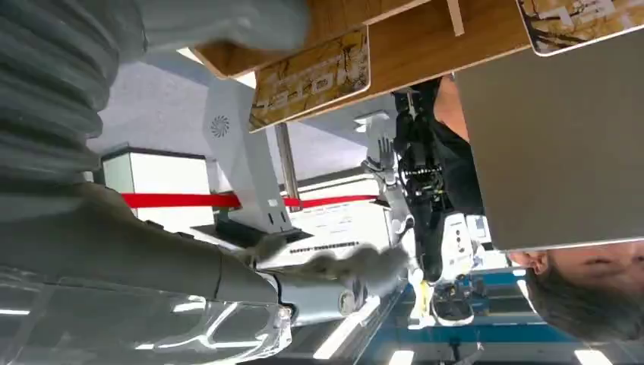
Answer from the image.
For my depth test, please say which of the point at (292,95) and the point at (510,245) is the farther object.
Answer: the point at (510,245)
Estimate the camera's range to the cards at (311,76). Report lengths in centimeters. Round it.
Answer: about 13 centimetres
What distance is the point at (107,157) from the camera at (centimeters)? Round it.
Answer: about 319 centimetres
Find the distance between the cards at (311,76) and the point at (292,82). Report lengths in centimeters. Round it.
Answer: about 1 centimetre
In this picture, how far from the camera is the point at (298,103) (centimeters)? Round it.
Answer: about 13 centimetres
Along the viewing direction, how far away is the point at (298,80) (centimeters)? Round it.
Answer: about 14 centimetres
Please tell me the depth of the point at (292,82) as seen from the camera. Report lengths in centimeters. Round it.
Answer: about 14 centimetres
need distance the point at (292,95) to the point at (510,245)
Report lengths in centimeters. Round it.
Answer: about 17 centimetres
